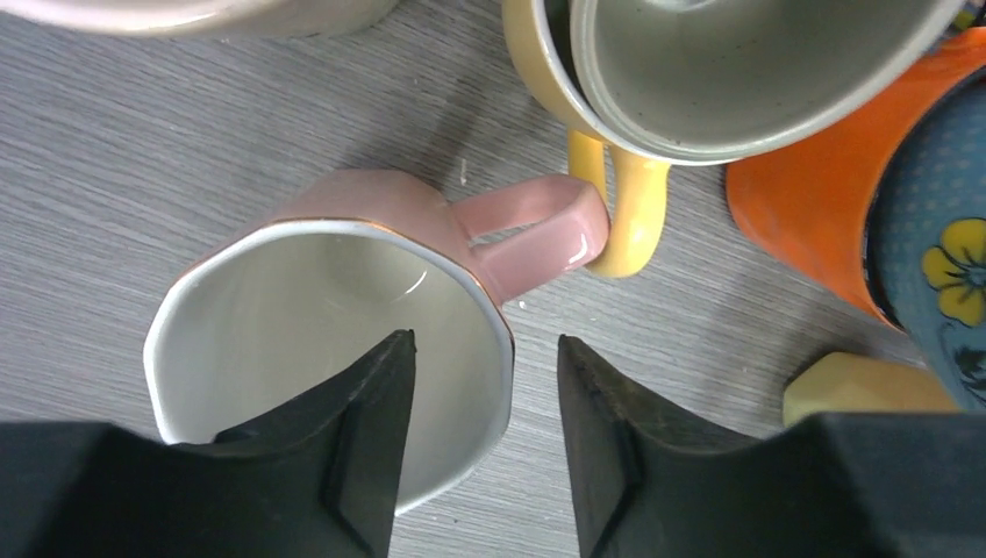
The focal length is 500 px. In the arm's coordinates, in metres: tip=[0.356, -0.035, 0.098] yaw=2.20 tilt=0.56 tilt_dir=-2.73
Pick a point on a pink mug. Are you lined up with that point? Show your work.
Pink mug: pixel (364, 264)
Spot straight below the gripper: (484, 342)
Offset right in the picture: about -0.043 m
Offset up in the picture: about 0.002 m
Picture right, in the arm's axes = (cos(yaw), sin(yaw)) = (cos(2.20), sin(2.20)) = (-0.589, 0.808)
Picture up, in the arm's axes = (-sin(yaw), cos(yaw)) = (-0.808, -0.589)
Move = offset right * picture right + offset up * picture up = -0.043 * (-0.589, 0.808) + 0.002 * (-0.808, -0.589) = (0.024, -0.036) m
Goal = tip + move = (0.356, -0.035) + (0.024, -0.036) = (0.380, -0.071) m
Length of the move = sqrt(0.024^2 + (-0.036)^2) = 0.043 m
Lined up (within 0.02 m)? 0.043 >= 0.02, so no
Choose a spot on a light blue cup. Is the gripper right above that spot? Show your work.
Light blue cup: pixel (926, 247)
Spot straight below the gripper: (484, 342)
Offset right in the picture: about 0.115 m
Offset up in the picture: about 0.031 m
Picture right, in the arm's axes = (cos(yaw), sin(yaw)) = (cos(2.20), sin(2.20)) = (-0.589, 0.808)
Picture up, in the arm's axes = (-sin(yaw), cos(yaw)) = (-0.808, -0.589)
Move = offset right * picture right + offset up * picture up = 0.115 * (-0.589, 0.808) + 0.031 * (-0.808, -0.589) = (-0.093, 0.075) m
Goal = tip + move = (0.356, -0.035) + (-0.093, 0.075) = (0.263, 0.040) m
Length of the move = sqrt((-0.093)^2 + 0.075^2) = 0.119 m
Lined up (within 0.02 m)? 0.119 >= 0.02, so no
